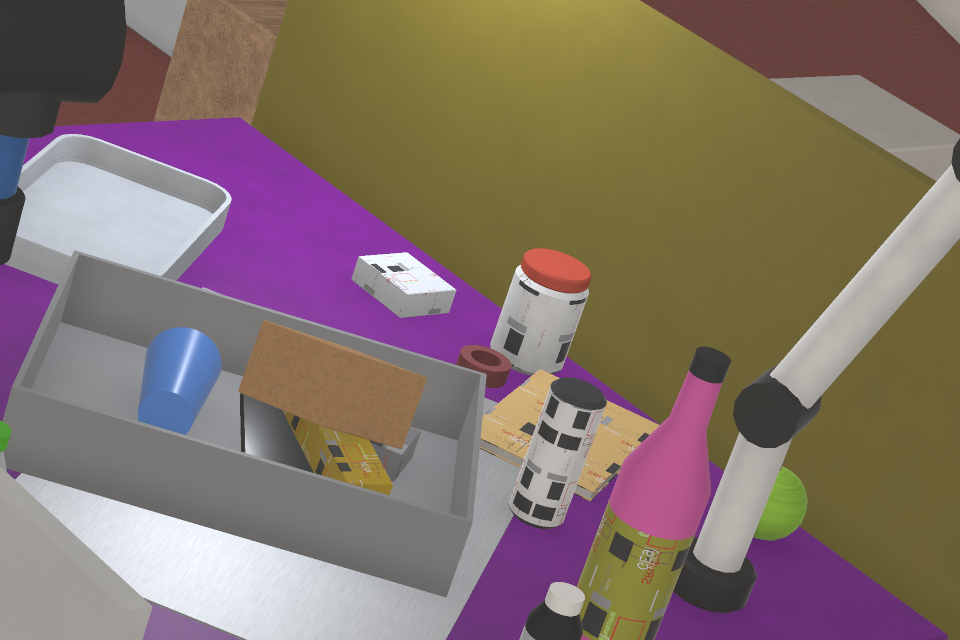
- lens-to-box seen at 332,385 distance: 2.42 m
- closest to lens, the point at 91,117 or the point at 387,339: the point at 387,339
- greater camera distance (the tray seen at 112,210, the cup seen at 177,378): the tray
